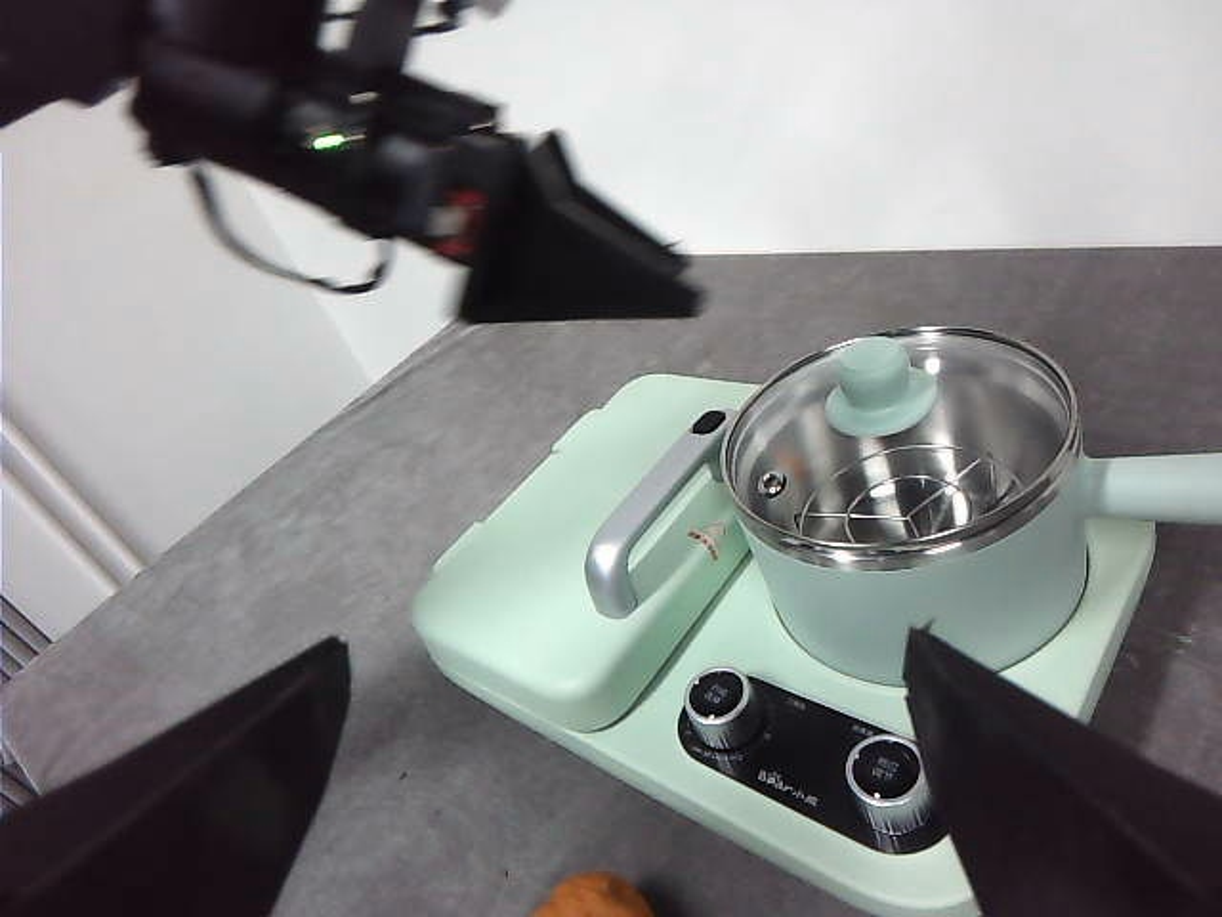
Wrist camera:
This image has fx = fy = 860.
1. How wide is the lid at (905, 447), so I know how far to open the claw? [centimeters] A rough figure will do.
about 10 cm
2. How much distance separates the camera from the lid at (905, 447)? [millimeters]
about 381 mm
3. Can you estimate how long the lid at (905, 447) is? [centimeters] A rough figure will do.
about 15 cm
